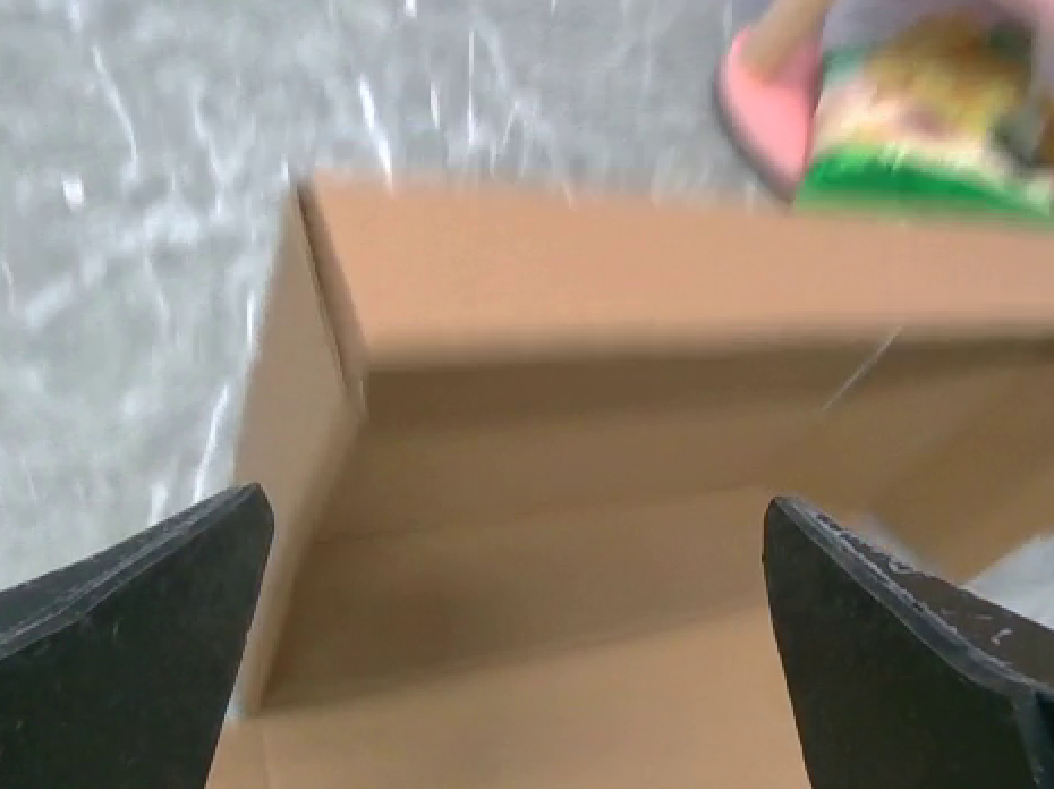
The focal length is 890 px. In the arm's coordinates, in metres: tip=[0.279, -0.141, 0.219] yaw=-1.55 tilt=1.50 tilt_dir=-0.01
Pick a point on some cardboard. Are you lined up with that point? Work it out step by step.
Cardboard: pixel (533, 409)
Spot straight below the gripper: (277, 764)
Error right in the picture: about 0.052 m
Error up in the picture: about 0.108 m
Picture right, in the arm's axes = (cos(yaw), sin(yaw)) = (cos(-1.55), sin(-1.55)) = (0.021, -1.000)
Picture up, in the arm's axes = (-sin(yaw), cos(yaw)) = (1.000, 0.021)
Move = error right * picture right + error up * picture up = 0.052 * (0.021, -1.000) + 0.108 * (1.000, 0.021) = (0.109, -0.050) m
Target = tip + move = (0.279, -0.141) + (0.109, -0.050) = (0.388, -0.191) m
Length of the move = sqrt(0.109^2 + (-0.050)^2) = 0.120 m
Lined up (within 0.02 m)? 0.120 >= 0.02, so no
